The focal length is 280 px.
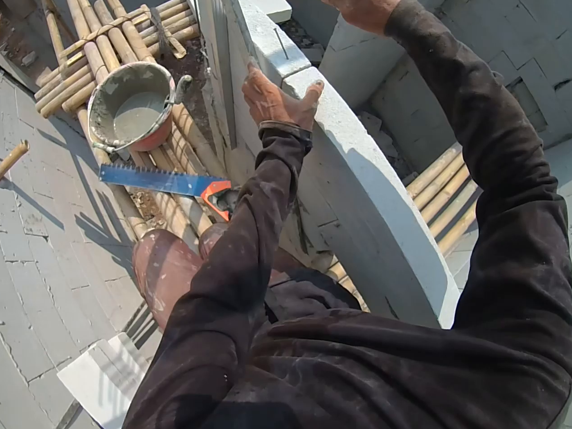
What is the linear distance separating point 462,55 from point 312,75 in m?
0.309

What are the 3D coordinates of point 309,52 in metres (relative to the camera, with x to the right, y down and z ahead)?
(0.335, -1.959, 2.946)

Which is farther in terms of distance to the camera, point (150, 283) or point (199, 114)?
point (199, 114)

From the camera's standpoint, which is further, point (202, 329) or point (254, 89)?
point (254, 89)

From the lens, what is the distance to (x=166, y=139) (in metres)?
0.850

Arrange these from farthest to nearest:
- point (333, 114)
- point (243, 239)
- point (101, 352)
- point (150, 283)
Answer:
point (101, 352) → point (150, 283) → point (333, 114) → point (243, 239)

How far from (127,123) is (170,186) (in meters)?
0.260

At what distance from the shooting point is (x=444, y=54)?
22.4 centimetres

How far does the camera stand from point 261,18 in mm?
477

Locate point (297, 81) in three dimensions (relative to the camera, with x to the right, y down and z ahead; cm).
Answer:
(2.5, -24.4, 47.1)

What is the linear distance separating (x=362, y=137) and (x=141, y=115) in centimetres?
70.1

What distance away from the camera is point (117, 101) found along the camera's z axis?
90.2 centimetres

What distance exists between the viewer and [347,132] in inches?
18.46

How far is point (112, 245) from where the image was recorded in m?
1.734

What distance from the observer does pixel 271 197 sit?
388 mm

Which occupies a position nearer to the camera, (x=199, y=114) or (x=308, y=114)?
(x=308, y=114)

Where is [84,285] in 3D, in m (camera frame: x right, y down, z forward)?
(-1.060, 0.407, 1.158)

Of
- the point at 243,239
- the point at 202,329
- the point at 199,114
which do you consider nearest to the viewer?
the point at 202,329

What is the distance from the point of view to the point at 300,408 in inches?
8.07

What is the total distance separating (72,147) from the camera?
71.34 inches

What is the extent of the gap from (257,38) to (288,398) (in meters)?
0.580

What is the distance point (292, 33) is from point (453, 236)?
2848 mm

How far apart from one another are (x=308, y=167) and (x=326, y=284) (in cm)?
26.4
